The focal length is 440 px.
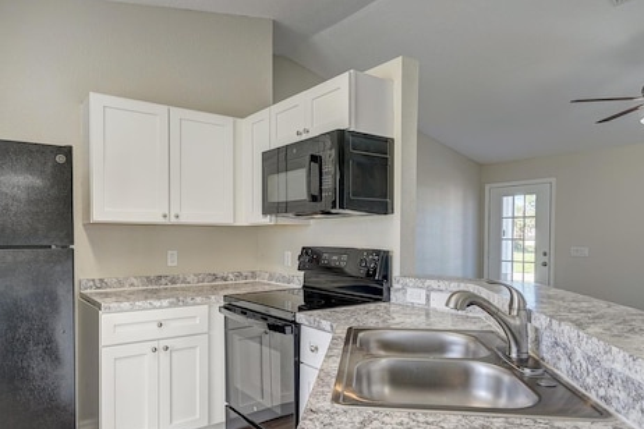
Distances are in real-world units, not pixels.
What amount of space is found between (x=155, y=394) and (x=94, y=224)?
1146 millimetres

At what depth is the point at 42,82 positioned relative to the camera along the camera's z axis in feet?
8.61

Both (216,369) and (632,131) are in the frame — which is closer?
(216,369)

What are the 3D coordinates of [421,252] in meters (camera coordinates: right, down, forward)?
(1.21, 0.47, 5.31)

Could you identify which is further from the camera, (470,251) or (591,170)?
(470,251)

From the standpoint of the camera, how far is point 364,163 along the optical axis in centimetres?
224

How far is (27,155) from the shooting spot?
191 centimetres

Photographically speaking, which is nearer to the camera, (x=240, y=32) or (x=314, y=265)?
(x=314, y=265)

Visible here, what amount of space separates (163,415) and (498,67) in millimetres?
3645

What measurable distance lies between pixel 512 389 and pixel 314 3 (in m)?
2.91

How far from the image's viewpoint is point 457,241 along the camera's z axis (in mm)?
6032

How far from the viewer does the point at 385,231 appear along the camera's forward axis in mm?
2398

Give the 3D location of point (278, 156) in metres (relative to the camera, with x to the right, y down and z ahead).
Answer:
(-0.26, -0.34, 2.60)

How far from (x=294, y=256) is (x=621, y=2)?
2635 mm

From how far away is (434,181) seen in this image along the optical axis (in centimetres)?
568

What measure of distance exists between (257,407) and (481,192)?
530 centimetres

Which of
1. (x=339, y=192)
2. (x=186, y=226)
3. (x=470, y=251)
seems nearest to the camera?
(x=339, y=192)

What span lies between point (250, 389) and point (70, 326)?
3.08ft

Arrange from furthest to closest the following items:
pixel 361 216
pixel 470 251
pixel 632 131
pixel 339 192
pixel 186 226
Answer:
pixel 470 251 → pixel 632 131 → pixel 186 226 → pixel 361 216 → pixel 339 192

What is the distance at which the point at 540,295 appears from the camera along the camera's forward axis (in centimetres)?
164

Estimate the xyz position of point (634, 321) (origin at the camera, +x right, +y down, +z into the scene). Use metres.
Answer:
(0.81, 0.28, 1.14)

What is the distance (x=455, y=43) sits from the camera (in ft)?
11.8

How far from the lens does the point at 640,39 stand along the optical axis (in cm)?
317
